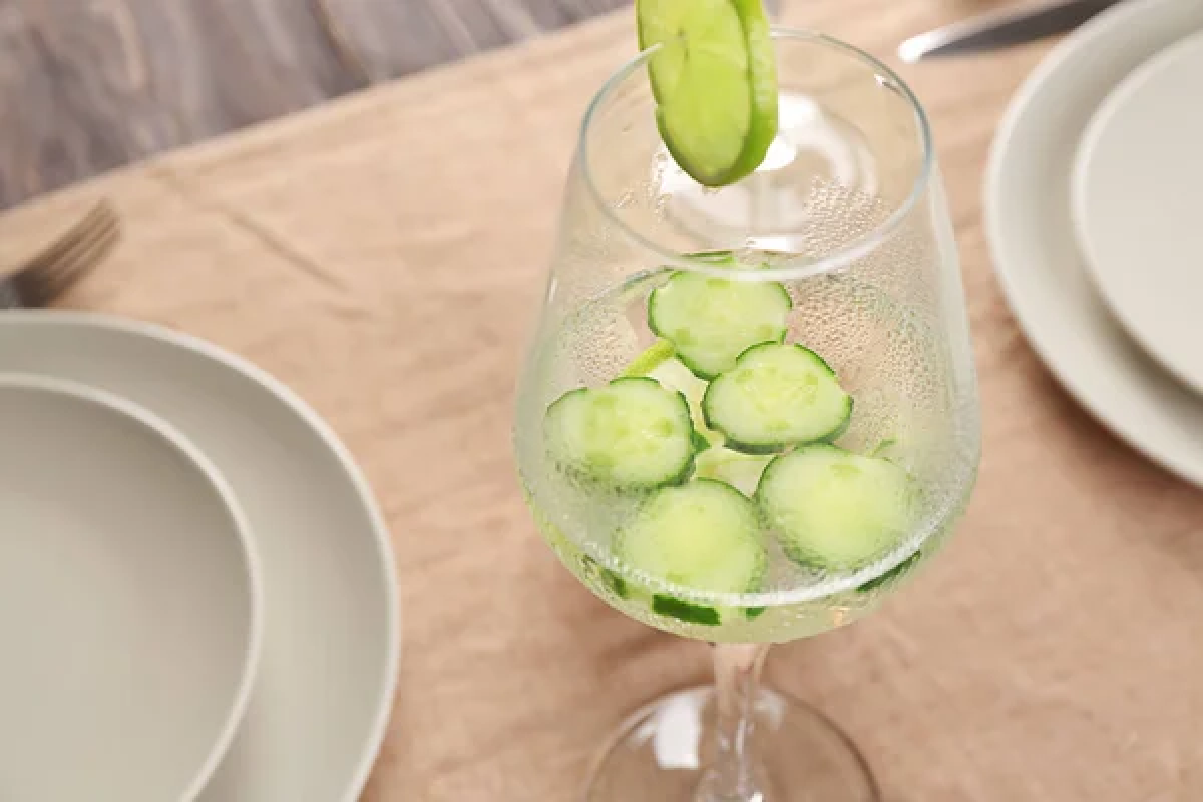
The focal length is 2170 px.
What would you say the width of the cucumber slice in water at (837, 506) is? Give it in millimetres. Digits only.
33
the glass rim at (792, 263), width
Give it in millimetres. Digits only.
67
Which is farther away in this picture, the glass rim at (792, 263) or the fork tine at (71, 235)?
fork tine
